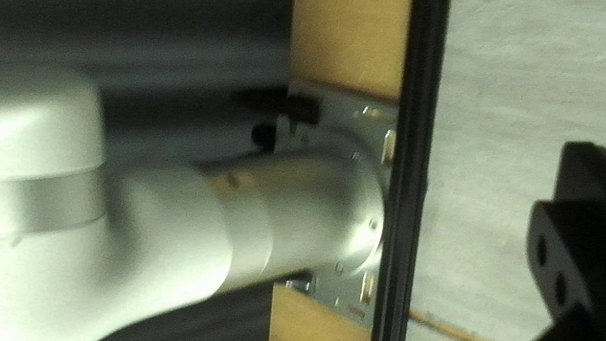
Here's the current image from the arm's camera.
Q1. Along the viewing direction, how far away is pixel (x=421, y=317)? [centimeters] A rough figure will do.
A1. 57 cm

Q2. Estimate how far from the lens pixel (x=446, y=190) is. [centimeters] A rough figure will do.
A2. 54 cm

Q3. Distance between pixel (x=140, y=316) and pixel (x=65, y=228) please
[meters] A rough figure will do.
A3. 0.09 m

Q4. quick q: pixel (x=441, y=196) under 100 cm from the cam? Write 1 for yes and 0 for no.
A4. 1

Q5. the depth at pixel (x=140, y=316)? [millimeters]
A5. 470 mm

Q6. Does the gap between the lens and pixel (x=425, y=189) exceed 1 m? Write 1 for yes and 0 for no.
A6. 0

